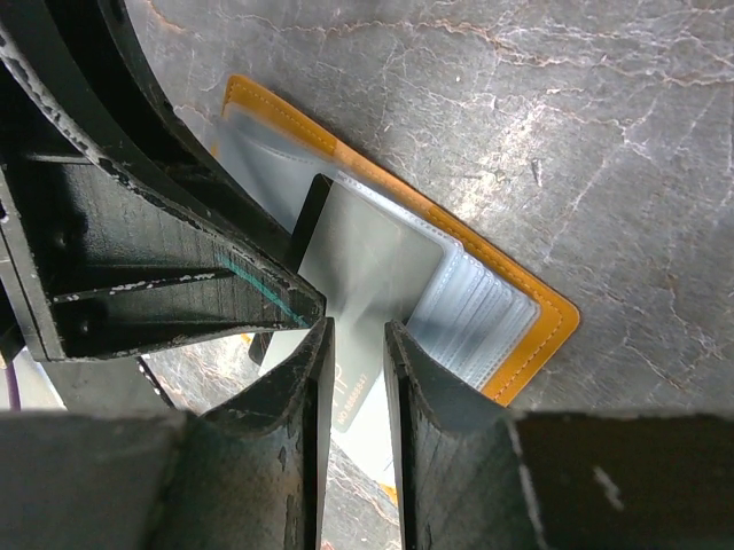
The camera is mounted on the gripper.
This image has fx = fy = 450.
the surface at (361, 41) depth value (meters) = 0.157
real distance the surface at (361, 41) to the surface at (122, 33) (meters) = 0.077
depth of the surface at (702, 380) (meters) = 0.116
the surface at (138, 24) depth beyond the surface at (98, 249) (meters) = 0.096
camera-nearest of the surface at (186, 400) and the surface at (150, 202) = surface at (150, 202)
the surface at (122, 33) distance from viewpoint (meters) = 0.137
